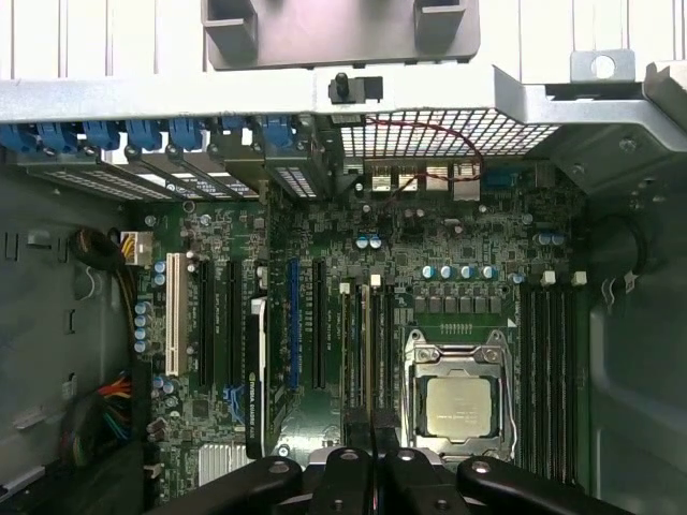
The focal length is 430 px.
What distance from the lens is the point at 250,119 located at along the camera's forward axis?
0.635ft

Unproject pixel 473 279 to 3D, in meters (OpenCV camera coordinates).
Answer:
(0.093, 0.011, 0.298)

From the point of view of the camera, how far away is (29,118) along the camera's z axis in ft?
0.524

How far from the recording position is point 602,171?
21.8 centimetres

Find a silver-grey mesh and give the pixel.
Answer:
[429, 130]

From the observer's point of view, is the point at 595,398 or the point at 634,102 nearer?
the point at 634,102

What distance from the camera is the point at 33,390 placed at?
22.5 cm

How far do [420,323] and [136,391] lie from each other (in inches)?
7.90

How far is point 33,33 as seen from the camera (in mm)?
342

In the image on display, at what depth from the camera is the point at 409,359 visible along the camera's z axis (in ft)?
0.977

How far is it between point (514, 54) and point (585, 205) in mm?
126

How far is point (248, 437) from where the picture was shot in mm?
235

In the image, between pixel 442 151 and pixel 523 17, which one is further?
pixel 523 17

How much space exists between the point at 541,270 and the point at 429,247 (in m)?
0.078

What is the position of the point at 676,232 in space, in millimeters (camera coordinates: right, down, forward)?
(168, -16, 210)

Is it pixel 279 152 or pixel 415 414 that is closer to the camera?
pixel 279 152

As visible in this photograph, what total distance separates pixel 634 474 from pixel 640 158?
7.23 inches

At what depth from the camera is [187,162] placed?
8.30 inches
